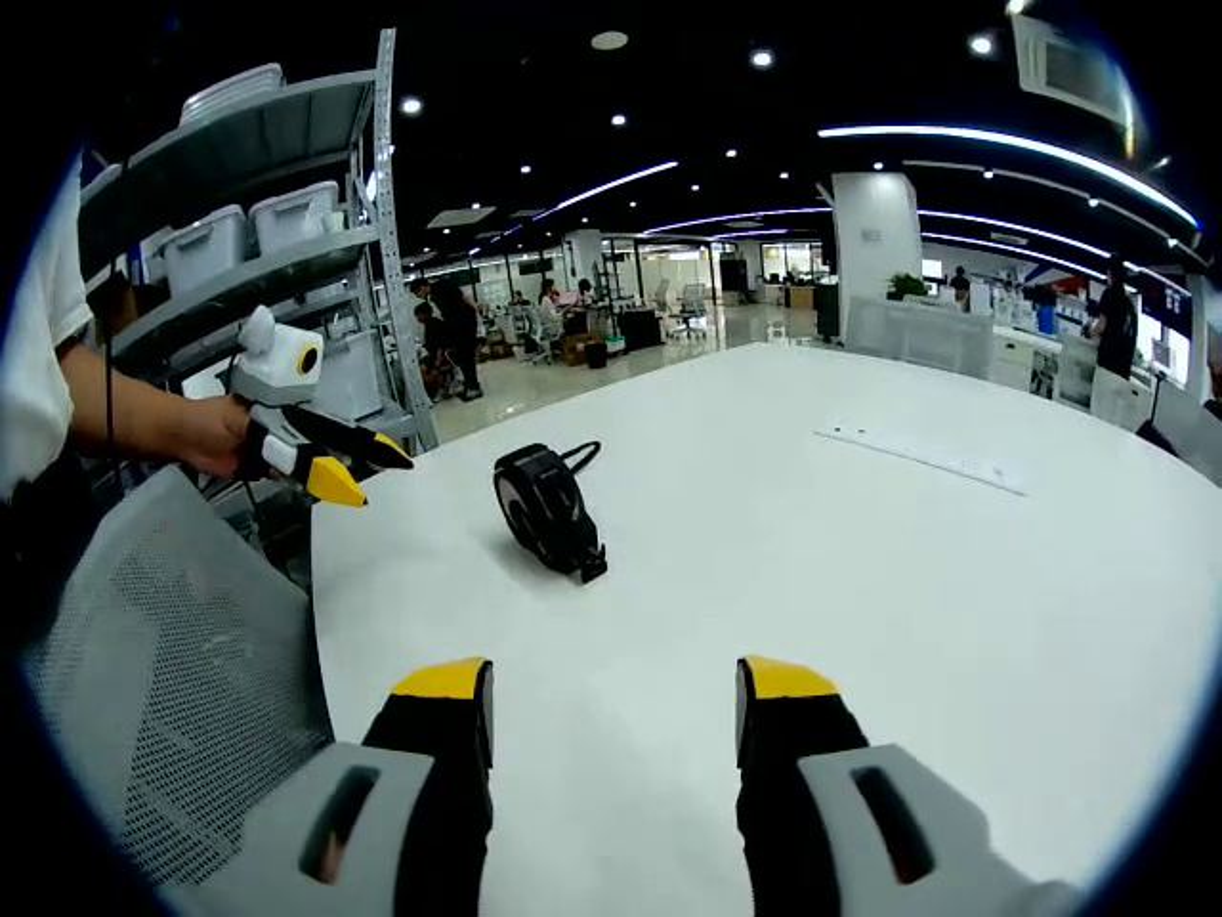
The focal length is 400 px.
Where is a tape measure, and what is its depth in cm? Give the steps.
Location: (545, 505)
Edges: (544, 445), (552, 571)
Span in the image = √((552 - 544)² + (571 - 445)²) = 126 px
Physical span ≈ 9.6 cm
Depth = focal length × physical span / span in the image = 400 × 9.6 / 126 = 30.5 cm
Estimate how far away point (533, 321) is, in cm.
491.4
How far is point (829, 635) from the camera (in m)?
0.208
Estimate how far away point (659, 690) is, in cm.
19.7
